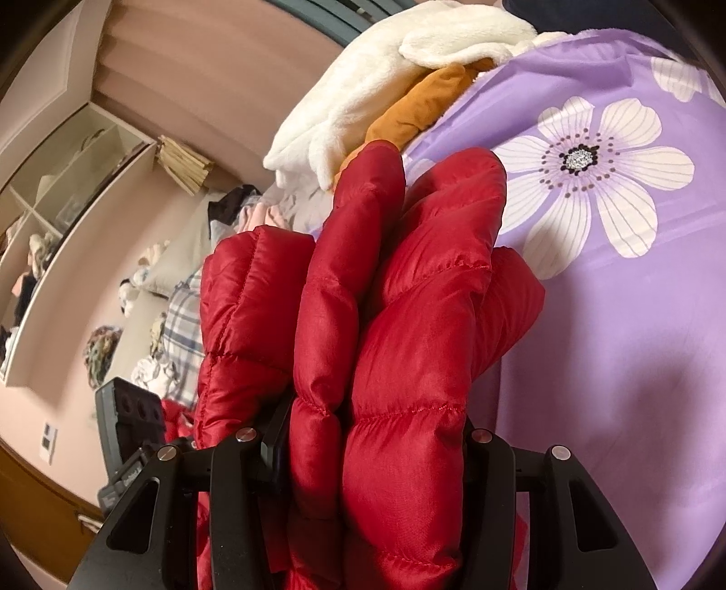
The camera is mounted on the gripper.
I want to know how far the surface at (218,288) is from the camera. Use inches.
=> 4.0 in.
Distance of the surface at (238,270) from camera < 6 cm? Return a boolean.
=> False
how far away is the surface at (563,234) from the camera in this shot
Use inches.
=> 6.3 in.
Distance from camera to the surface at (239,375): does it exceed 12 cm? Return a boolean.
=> False
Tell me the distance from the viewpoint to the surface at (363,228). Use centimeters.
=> 9.2 cm.
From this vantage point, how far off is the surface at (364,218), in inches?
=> 3.6 in.
